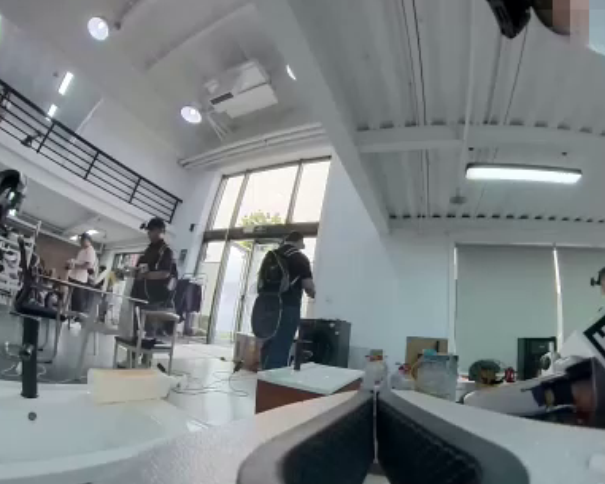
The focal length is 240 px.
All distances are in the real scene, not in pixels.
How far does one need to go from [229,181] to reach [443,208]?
5.731 m

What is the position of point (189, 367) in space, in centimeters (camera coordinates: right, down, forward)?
(-155.0, 156.4, 291.7)

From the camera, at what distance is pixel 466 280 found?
3039mm

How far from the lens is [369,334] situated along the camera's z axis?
340.0 centimetres

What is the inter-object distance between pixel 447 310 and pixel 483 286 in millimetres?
711

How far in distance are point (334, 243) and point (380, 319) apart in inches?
61.91

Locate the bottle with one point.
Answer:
(127,386)

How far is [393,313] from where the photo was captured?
3354 mm

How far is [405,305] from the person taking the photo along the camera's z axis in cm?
331.0

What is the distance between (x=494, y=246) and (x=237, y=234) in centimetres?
536.6

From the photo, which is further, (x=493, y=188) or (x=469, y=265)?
(x=469, y=265)

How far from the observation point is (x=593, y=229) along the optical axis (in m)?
2.085

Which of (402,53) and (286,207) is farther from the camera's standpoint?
(286,207)

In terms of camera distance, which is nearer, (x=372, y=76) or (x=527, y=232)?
(x=372, y=76)

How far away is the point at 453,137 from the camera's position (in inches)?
71.47

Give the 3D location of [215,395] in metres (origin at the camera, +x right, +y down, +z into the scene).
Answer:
(-0.894, 1.393, 2.032)

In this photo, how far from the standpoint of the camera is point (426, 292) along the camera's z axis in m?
3.232

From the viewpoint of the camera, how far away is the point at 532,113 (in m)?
1.347
